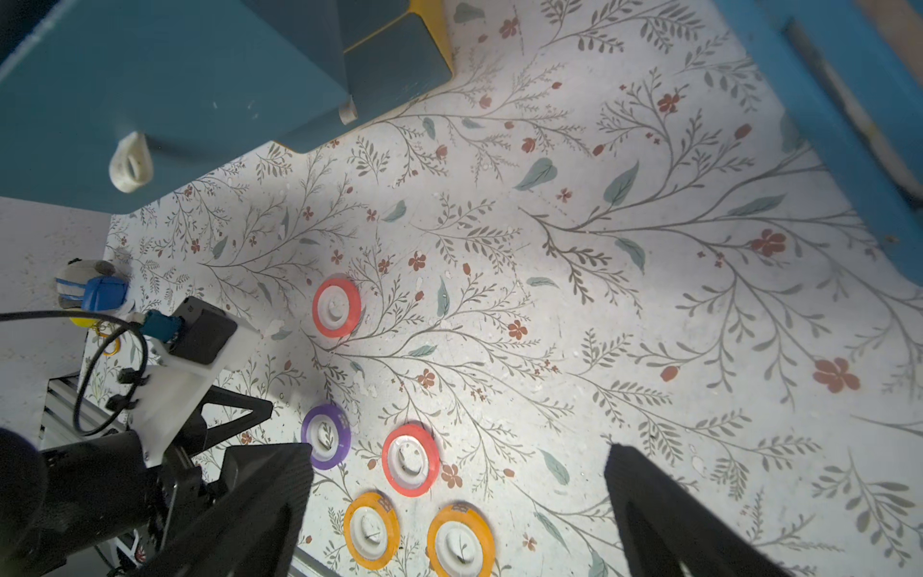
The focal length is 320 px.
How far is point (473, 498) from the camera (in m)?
0.257
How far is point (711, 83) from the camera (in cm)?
21.6
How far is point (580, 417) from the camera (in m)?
0.232
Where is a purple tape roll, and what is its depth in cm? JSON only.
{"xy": [325, 427], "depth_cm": 31.5}
